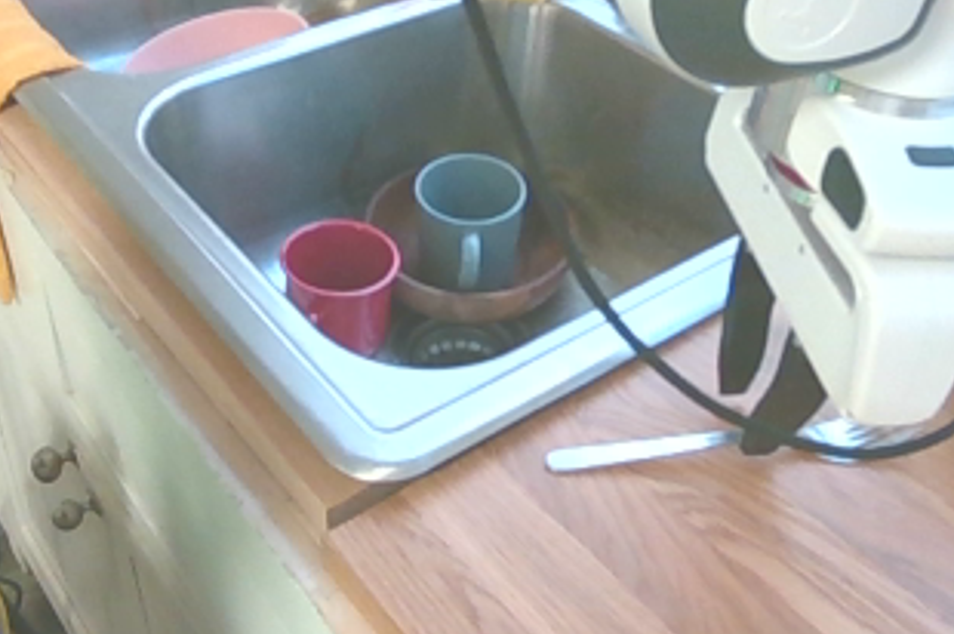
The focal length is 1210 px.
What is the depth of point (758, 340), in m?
0.62
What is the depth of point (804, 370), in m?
0.54
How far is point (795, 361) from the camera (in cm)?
54.2
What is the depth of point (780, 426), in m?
0.57
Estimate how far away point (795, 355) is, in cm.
54.2
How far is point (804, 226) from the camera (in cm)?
52.4
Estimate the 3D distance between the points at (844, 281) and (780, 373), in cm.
8.2
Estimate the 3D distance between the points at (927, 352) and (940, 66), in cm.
10.8
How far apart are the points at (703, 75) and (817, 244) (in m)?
0.13
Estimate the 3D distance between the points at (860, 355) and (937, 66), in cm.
11.3
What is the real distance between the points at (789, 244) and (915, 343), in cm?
8.8
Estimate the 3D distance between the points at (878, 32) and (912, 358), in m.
0.13
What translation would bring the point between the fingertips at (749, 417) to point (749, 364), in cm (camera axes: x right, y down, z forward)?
0.3, -2.5, 1.1
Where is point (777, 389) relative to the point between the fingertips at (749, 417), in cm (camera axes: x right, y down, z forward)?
-0.4, -2.3, -5.7
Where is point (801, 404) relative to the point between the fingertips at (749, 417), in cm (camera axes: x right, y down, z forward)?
0.7, -1.6, -5.9
